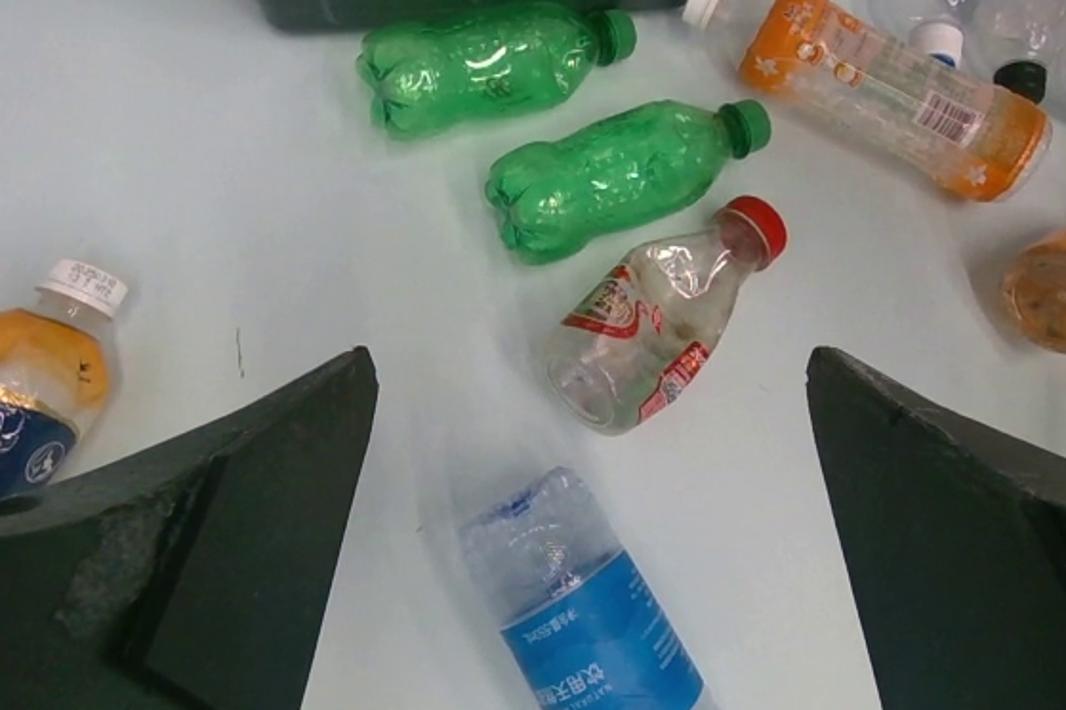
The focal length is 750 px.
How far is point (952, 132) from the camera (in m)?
0.418
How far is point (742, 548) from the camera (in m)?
0.373
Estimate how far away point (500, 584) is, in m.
0.313
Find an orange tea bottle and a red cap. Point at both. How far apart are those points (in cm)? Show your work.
Orange tea bottle: at (792, 44), depth ≈ 41.8 cm
Red cap: at (754, 210), depth ≈ 39.8 cm
Offset across the image ≈ 9.9 cm
Depth offset = 41.8 - 39.8 = 2.0 cm
Straight-line distance = √(offset across the image² + depth offset²) = √(9.9² + 2.0²) = 10.1 cm
